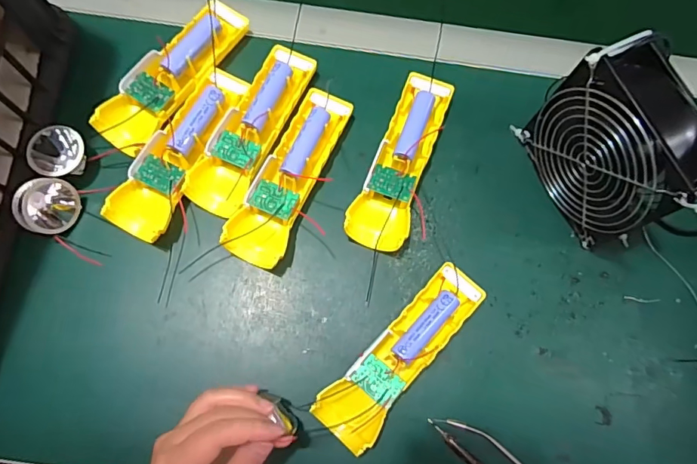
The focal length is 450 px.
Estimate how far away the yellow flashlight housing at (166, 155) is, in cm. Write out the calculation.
Edges: (220, 70), (126, 232)
Actual size ≈ 16.1 cm
Apparent size = √((220 − 126)² + (232 − 70)²) = 187 px
Distance = focal length × actual size ÷ apparent size = 450 × 16.1 ÷ 187 = 38.7 cm
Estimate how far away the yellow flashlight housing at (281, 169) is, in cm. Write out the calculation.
Edges: (325, 91), (243, 261)
Actual size ≈ 16.1 cm
Apparent size = √((325 − 243)² + (261 − 91)²) = 189 px
Distance = focal length × actual size ÷ apparent size = 450 × 16.1 ÷ 189 = 38.3 cm
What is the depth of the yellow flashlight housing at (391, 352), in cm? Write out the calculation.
Edges: (476, 283), (332, 434)
Actual size ≈ 16.4 cm
Apparent size = √((476 − 332)² + (434 − 283)²) = 209 px
Distance = focal length × actual size ÷ apparent size = 450 × 16.4 ÷ 209 = 35.3 cm
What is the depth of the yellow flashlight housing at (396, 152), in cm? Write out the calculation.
Edges: (426, 76), (368, 249)
Actual size ≈ 16.0 cm
Apparent size = √((426 − 368)² + (249 − 76)²) = 182 px
Distance = focal length × actual size ÷ apparent size = 450 × 16.0 ÷ 182 = 39.6 cm
